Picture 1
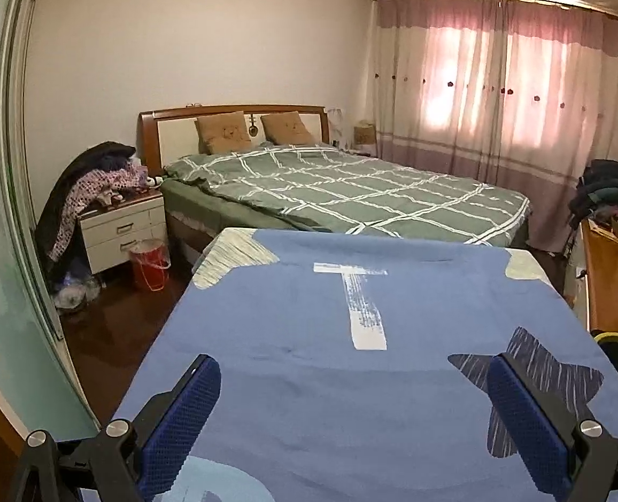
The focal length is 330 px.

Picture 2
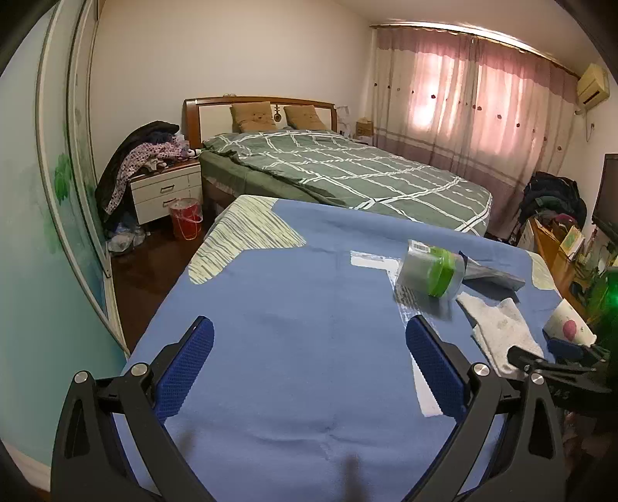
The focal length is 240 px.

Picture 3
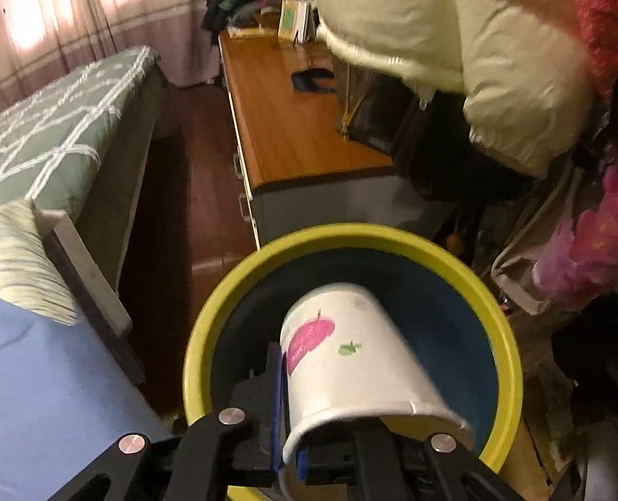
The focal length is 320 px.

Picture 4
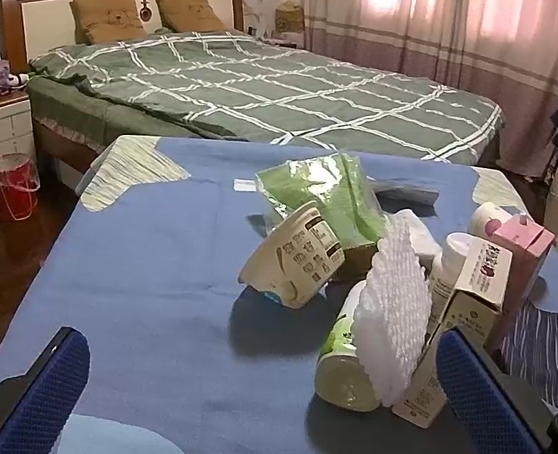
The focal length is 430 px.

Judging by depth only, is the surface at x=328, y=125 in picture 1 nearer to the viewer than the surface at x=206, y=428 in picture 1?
No.
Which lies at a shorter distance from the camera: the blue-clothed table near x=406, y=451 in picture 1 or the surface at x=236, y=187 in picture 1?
blue-clothed table near x=406, y=451 in picture 1
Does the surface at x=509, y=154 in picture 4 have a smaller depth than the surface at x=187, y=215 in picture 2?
No.
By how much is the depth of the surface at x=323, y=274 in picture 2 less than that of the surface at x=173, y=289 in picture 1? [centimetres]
162
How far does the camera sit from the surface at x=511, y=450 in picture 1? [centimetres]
22
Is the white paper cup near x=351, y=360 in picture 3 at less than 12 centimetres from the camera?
Yes.
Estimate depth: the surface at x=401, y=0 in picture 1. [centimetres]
290
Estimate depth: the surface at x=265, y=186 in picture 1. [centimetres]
184
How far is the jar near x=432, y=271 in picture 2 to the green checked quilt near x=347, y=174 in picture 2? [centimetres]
120
